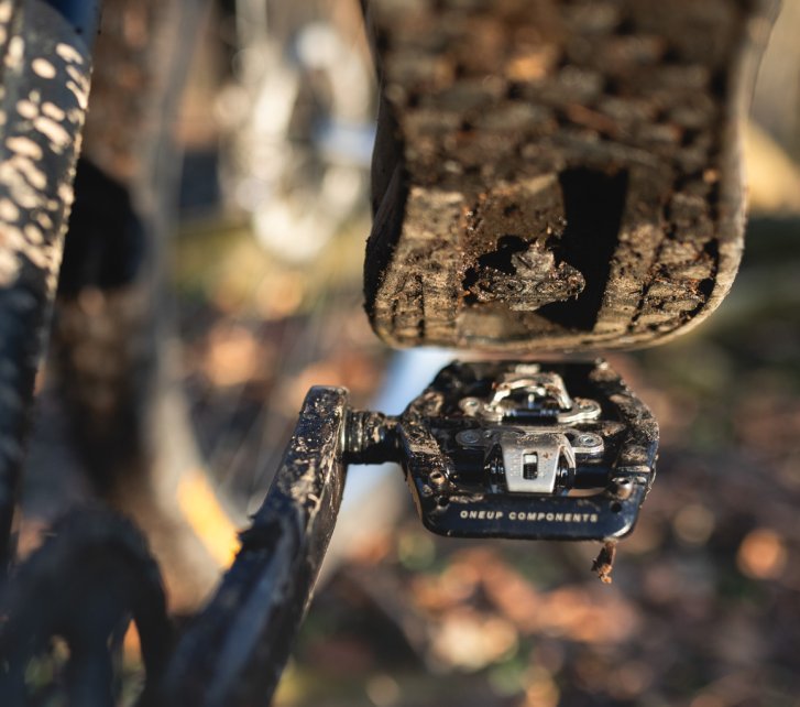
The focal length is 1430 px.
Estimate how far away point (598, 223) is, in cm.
47.5
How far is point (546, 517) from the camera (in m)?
0.47
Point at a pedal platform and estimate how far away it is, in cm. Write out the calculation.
Pixel: (528, 452)
Edges: (398, 447), (654, 456)
Span in the image = √((654 − 398)² + (456 − 447)²) = 256 px
Real span ≈ 8.8 cm
Distance from the camera = focal length × real span ÷ span in the image = 1430 × 8.8 ÷ 256 = 49.2 cm
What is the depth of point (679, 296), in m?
0.49
